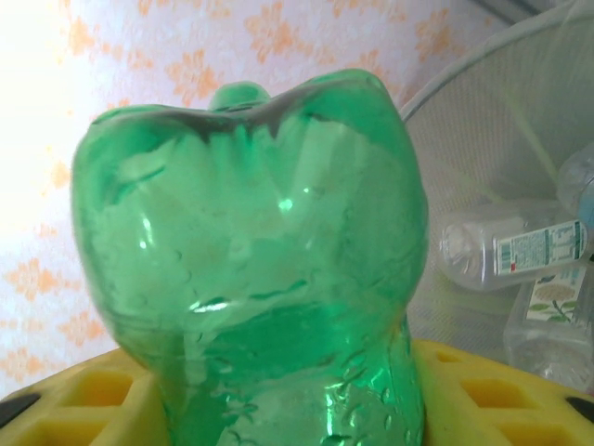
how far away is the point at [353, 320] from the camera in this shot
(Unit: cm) 6.7 centimeters from the camera.
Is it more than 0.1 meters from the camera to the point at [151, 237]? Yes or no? No.
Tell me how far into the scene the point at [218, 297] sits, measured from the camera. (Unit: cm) Roughly 6.2 centimeters from the viewpoint.
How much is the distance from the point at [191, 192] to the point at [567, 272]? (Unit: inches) roughly 12.2 inches
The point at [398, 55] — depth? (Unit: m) Roughly 0.431 meters.
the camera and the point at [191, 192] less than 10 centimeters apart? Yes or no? Yes.
